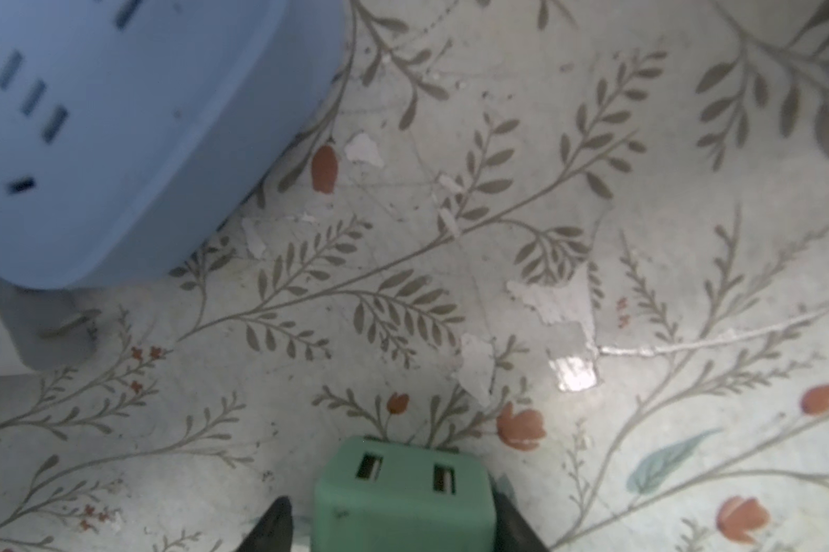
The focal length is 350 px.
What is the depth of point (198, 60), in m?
0.061
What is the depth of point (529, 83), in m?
0.080
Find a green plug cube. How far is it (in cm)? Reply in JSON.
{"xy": [404, 522], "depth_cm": 7.6}
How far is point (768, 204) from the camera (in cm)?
7.6
